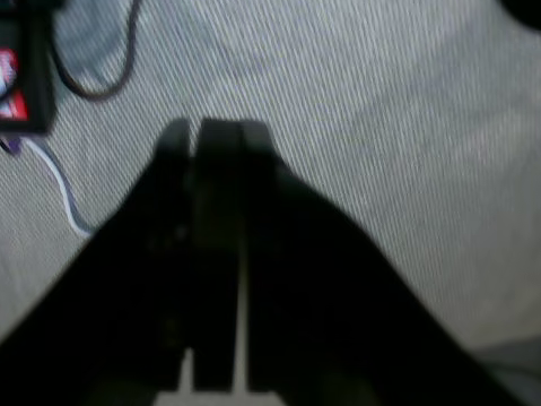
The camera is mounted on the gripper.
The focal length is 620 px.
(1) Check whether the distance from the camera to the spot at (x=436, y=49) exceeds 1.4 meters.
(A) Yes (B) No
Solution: (B) No
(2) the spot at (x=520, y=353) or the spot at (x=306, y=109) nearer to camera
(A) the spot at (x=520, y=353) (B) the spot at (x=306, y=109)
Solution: (B) the spot at (x=306, y=109)
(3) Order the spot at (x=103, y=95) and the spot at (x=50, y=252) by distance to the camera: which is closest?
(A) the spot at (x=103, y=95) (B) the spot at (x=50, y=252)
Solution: (A) the spot at (x=103, y=95)
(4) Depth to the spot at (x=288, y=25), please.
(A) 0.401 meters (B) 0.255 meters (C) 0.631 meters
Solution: (C) 0.631 meters
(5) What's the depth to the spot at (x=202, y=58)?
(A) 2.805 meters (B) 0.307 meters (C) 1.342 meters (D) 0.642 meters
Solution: (D) 0.642 meters
